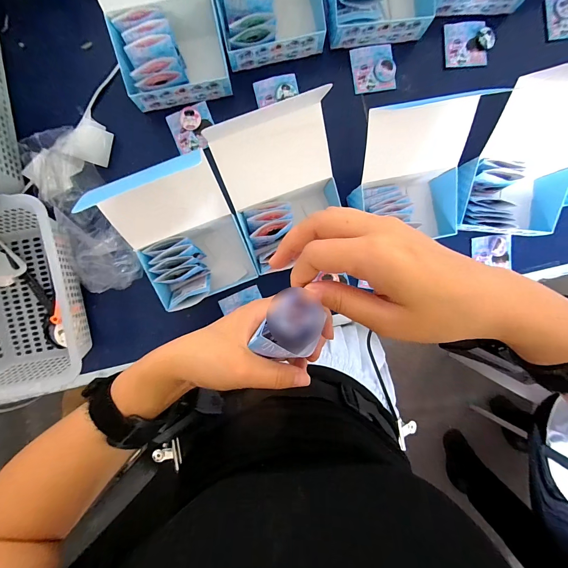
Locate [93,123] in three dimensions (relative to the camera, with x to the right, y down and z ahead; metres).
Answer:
(-0.292, -0.246, 0.453)

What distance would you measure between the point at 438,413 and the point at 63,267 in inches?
64.02

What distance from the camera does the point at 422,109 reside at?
14.05 inches

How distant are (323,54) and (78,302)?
1.805ft

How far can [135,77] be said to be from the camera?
0.41 metres

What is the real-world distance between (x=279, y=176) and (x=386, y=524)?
15.90 inches

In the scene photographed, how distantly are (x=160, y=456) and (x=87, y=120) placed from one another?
494 millimetres

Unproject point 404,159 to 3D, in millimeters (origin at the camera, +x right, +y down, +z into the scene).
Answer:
(162, -168, 396)

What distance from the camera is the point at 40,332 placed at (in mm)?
485

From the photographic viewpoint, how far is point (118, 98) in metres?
0.47

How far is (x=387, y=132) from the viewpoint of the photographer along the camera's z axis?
1.207ft

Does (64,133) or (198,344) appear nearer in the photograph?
(198,344)

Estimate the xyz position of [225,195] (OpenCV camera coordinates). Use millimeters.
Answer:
(-78, -118, 395)

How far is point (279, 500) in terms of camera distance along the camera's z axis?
0.28 m

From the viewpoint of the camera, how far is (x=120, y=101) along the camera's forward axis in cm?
47.5

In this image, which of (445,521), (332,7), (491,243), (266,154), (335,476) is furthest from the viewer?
(491,243)

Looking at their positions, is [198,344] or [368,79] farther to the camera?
[368,79]

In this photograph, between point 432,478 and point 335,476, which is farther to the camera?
point 432,478

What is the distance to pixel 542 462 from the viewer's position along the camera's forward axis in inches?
31.14

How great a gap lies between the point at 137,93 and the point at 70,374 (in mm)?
414

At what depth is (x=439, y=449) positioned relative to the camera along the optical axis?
1.43 m

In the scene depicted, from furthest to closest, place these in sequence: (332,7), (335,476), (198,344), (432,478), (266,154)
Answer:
1. (432,478)
2. (332,7)
3. (266,154)
4. (335,476)
5. (198,344)

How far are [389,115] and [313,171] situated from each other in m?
0.11
